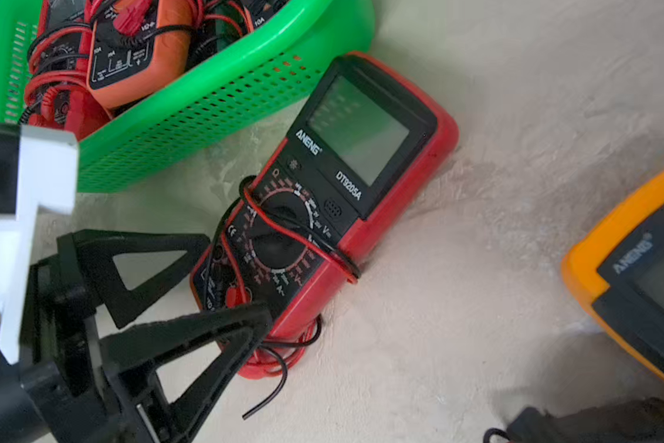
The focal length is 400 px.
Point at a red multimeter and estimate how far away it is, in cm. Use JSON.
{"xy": [371, 141], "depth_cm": 21.3}
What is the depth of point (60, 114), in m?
0.310
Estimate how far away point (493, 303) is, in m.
0.206
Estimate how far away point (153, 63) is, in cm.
25.9
